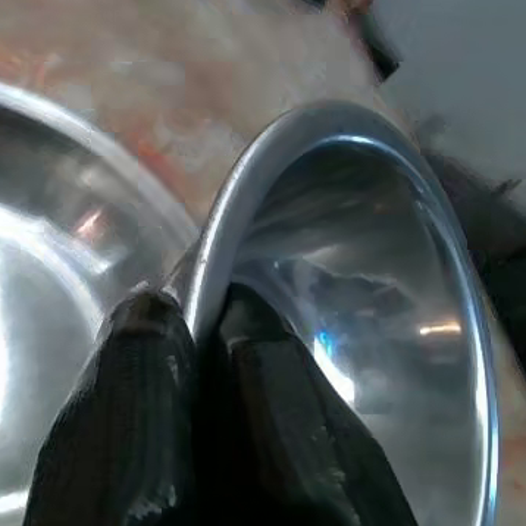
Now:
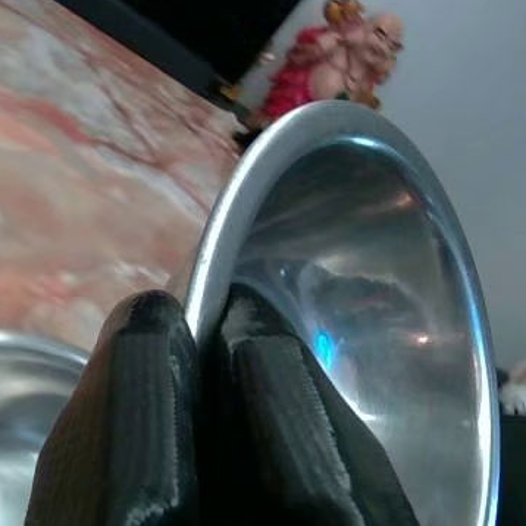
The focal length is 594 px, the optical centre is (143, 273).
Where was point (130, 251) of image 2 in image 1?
[131, 44]
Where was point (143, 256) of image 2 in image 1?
[146, 51]
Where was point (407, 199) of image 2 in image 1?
on the gripper
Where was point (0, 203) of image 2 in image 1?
out of view
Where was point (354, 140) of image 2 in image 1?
on the gripper
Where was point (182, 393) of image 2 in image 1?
on the gripper
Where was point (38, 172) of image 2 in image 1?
out of view
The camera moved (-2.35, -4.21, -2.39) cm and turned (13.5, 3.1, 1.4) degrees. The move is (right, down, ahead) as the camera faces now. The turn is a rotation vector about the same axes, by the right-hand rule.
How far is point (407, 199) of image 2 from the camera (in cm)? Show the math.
In image 1: it moves with the camera, so can't triangulate
Depth ≈ 15.5 cm
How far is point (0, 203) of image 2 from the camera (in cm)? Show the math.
In image 1: out of view, so can't triangulate
Depth ≈ 38.6 cm
